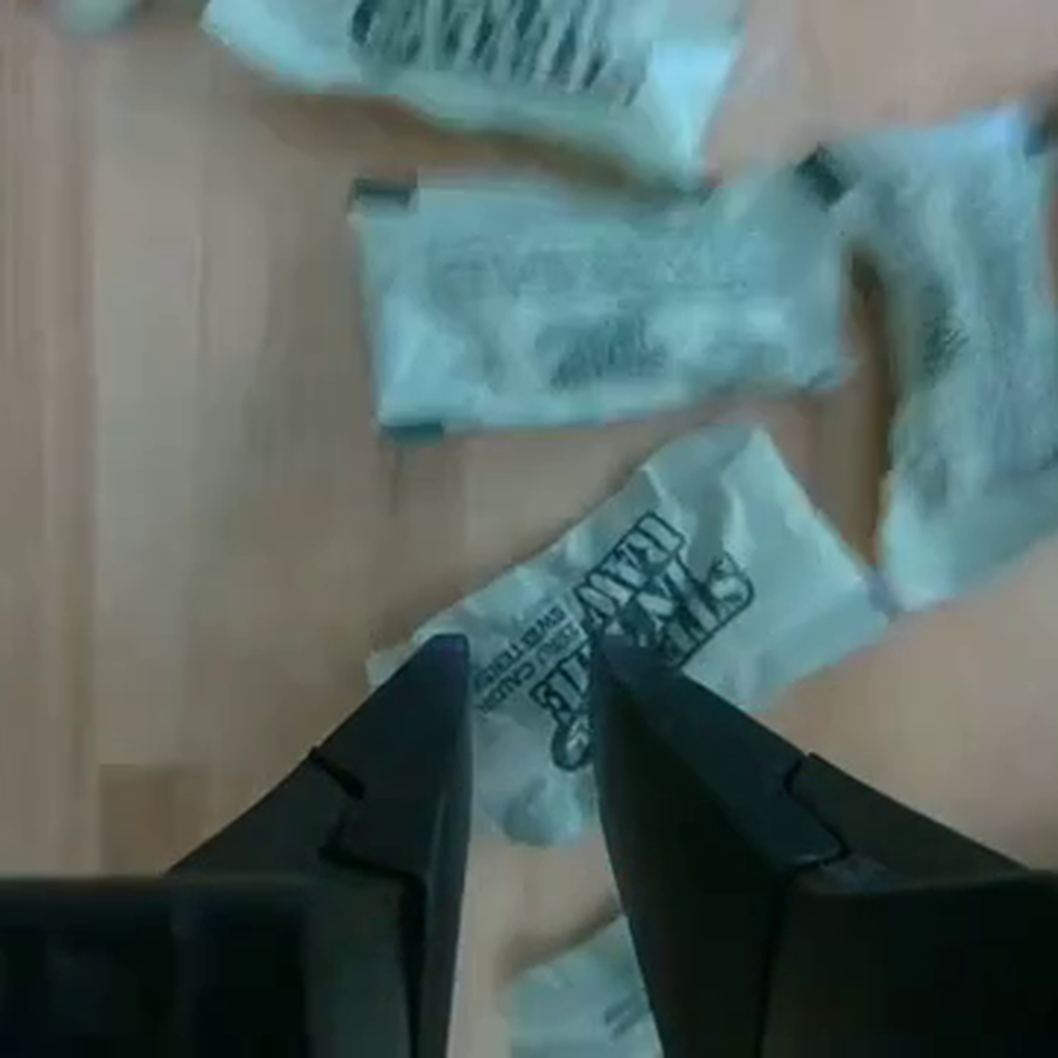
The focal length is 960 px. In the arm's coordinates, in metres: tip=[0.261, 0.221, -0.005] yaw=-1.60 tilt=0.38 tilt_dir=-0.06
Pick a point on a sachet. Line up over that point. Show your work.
Sachet: at (671, 618)
Going straight down, the gripper lands at: (549, 678)
Gap right in the image ≈ 0.015 m
Gap up in the image ≈ 0.007 m
Image right, in the arm's axes = (cos(yaw), sin(yaw)) = (cos(-1.60), sin(-1.60)) = (-0.029, -1.000)
Image up, in the arm's axes = (-sin(yaw), cos(yaw)) = (1.000, -0.029)
Move = gap right × image right + gap up × image up = 0.015 × (-0.029, -1.000) + 0.007 × (1.000, -0.029) = (0.007, -0.015) m
New position = tip + move = (0.261, 0.221) + (0.007, -0.015) = (0.268, 0.206) m
Distance to move = √(0.007² + (-0.015)²) = 0.017 m
Lined up already (within 0.02 m)? 0.017 < 0.02, so yes
